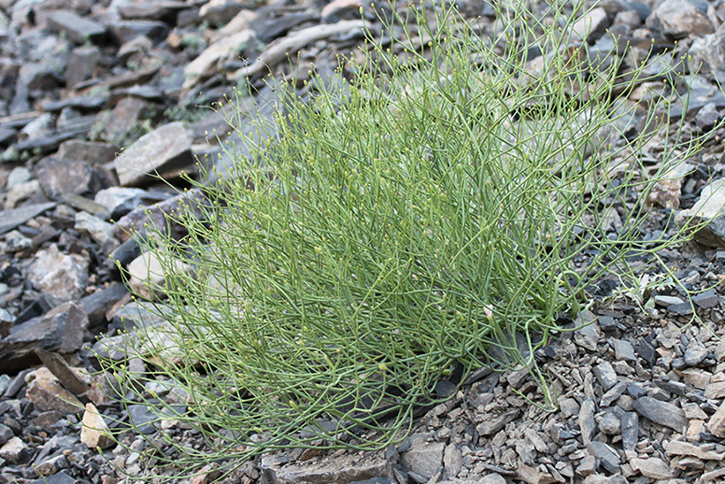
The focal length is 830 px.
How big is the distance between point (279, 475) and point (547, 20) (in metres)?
3.06

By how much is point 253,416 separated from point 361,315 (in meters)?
0.49

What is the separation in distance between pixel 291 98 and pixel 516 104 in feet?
2.81

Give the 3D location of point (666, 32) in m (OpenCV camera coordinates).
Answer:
(1.52, -1.05, 4.04)

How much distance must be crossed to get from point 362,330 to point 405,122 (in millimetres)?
660

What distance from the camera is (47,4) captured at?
6744mm

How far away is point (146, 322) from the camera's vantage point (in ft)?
12.2

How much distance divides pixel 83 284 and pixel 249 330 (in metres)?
1.91

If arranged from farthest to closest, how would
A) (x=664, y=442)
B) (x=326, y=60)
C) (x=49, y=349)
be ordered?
1. (x=326, y=60)
2. (x=49, y=349)
3. (x=664, y=442)

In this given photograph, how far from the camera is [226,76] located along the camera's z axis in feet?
16.5

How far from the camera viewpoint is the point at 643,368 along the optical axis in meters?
2.51

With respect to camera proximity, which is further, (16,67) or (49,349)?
(16,67)

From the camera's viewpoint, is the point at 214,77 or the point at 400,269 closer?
the point at 400,269

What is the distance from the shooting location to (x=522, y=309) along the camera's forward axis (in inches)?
101

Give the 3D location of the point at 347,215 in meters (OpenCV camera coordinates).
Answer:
(-0.04, -0.08, 2.38)

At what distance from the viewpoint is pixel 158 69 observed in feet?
18.2

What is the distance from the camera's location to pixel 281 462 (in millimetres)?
2654

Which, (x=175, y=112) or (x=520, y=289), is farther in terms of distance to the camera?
(x=175, y=112)

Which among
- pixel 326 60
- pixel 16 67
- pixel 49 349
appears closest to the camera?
pixel 49 349

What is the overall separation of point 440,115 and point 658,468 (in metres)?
1.18

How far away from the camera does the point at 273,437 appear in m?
2.66

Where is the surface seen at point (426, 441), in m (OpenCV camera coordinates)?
(0.20, 0.61, 2.56)

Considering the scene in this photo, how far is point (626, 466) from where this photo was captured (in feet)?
7.43
